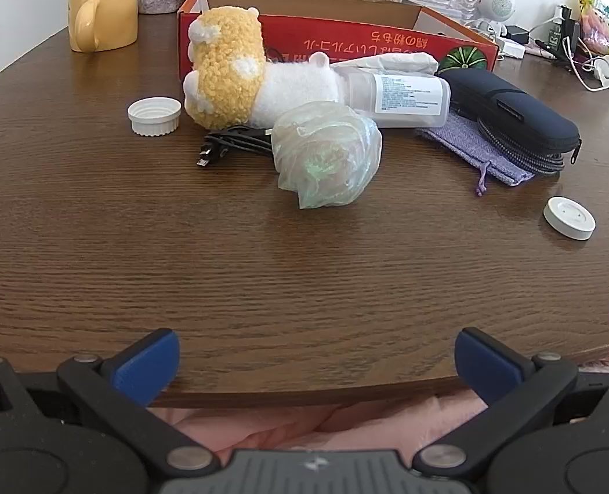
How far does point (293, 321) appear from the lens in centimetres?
18.7

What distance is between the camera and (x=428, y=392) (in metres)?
0.173

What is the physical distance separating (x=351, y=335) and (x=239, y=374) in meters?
0.052

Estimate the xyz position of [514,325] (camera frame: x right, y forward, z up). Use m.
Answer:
(0.104, 0.195, -0.040)

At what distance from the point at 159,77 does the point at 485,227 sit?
33.6 cm

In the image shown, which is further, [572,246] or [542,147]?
[542,147]

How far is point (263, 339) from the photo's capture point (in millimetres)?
178

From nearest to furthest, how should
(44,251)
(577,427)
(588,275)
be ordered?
(577,427), (44,251), (588,275)

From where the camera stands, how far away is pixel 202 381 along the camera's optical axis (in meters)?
0.159

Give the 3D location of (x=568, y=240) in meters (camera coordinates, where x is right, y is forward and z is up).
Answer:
(0.180, 0.256, 0.003)

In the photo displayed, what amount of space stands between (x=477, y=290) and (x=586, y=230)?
0.116 metres

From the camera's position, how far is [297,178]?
226 millimetres

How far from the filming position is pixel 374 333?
18.5cm

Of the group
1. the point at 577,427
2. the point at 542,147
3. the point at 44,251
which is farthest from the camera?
the point at 542,147

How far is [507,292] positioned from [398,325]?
2.78 inches

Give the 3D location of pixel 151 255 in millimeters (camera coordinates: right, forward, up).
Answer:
(-76, 207, -5)

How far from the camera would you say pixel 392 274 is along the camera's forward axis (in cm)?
21.6

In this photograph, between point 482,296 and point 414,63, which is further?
point 414,63

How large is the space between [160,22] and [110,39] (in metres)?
0.176

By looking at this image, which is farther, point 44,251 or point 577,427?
point 44,251

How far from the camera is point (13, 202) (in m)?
0.226

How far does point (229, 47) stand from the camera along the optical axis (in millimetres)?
276

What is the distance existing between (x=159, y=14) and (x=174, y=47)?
0.846 feet
